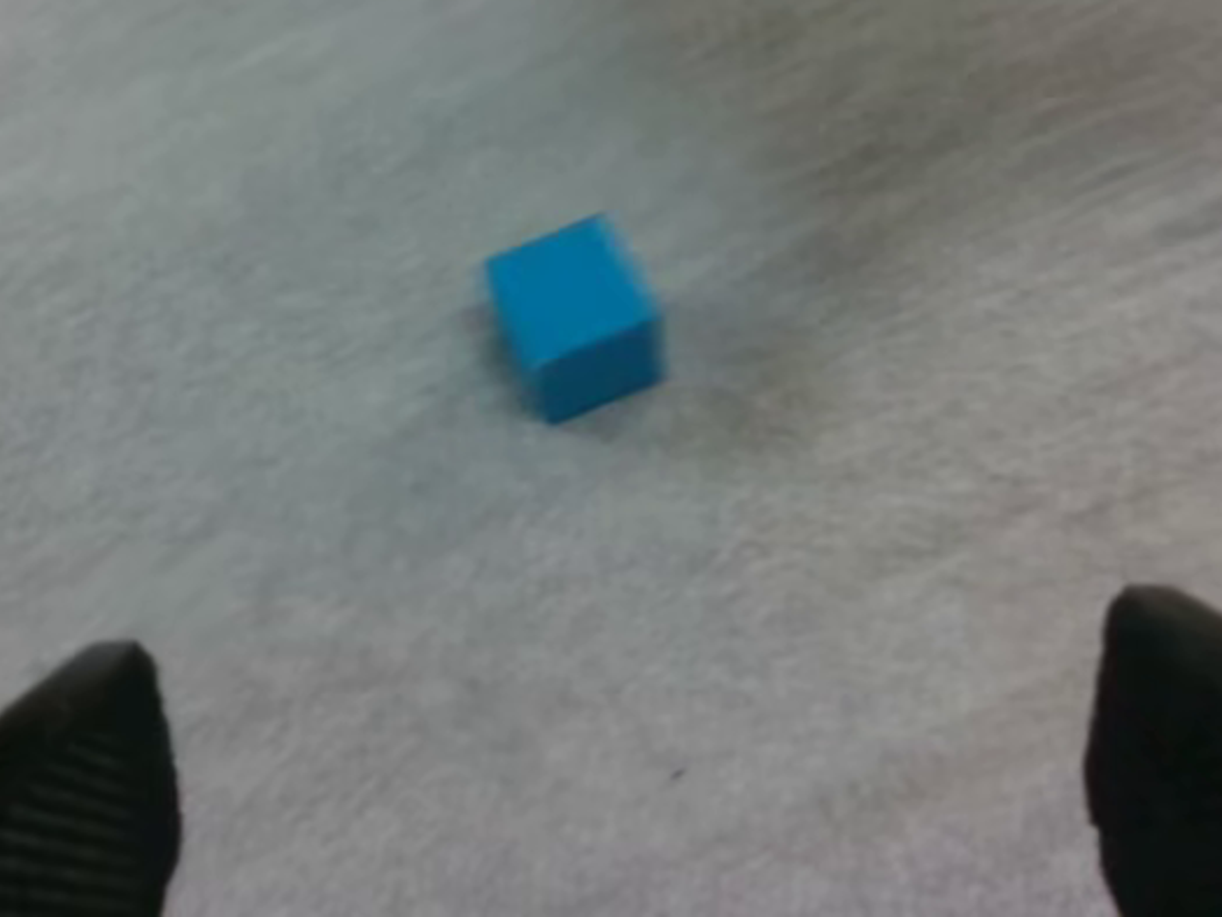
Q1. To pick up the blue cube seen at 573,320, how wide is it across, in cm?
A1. I'd put it at 4 centimetres.

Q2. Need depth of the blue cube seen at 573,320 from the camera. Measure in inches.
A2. Estimated at 14 inches.

